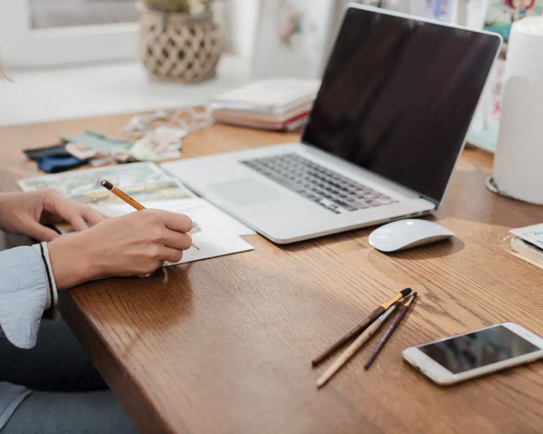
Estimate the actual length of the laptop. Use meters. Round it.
0.4 meters
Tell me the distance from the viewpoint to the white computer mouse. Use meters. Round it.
1.2 meters
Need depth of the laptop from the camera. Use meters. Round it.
1.4 meters
